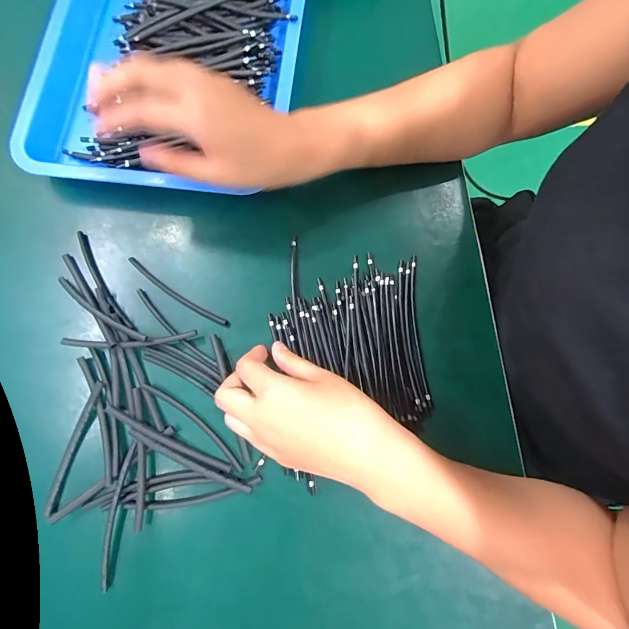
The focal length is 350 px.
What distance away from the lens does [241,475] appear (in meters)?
0.300

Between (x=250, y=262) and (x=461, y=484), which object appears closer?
(x=461, y=484)

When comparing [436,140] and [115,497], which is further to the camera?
[436,140]

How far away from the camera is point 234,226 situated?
35.5cm

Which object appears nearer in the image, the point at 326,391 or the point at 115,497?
the point at 326,391

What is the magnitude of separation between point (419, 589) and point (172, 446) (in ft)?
0.754

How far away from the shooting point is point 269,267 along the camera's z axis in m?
0.352

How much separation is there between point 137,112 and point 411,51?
48.8 cm

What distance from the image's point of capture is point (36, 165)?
334 millimetres

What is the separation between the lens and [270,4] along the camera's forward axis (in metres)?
0.388

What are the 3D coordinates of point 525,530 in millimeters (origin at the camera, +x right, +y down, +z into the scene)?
(135, 138, 227)

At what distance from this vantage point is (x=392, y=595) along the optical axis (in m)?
0.275

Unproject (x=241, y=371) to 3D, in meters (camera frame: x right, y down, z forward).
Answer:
(-0.056, 0.043, 0.270)

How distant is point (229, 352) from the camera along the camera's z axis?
0.328 metres

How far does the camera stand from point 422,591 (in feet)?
0.906

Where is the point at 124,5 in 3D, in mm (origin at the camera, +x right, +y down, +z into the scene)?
(-219, -357, 408)

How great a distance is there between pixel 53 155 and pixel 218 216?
17.9 cm

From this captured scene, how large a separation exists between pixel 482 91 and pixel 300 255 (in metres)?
0.219

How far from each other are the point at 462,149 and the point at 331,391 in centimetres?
27.2

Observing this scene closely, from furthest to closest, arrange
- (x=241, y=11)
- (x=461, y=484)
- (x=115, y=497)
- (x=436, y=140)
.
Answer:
(x=241, y=11) → (x=436, y=140) → (x=115, y=497) → (x=461, y=484)

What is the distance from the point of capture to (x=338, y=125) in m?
0.294

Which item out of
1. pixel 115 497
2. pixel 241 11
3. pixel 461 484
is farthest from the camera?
pixel 241 11

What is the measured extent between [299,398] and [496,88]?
12.69 inches
